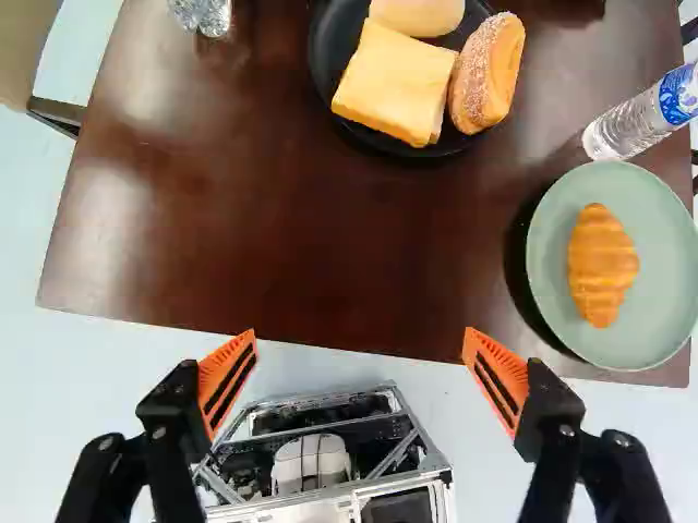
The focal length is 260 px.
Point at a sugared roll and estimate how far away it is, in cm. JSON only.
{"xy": [486, 71], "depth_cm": 26.5}
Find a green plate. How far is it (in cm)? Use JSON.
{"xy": [551, 256], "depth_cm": 30.7}
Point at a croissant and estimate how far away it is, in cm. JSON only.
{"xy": [601, 266], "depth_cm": 28.2}
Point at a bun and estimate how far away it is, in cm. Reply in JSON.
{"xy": [418, 14], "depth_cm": 28.8}
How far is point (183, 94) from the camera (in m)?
0.29
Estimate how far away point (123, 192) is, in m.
0.28
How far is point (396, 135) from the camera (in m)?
0.29
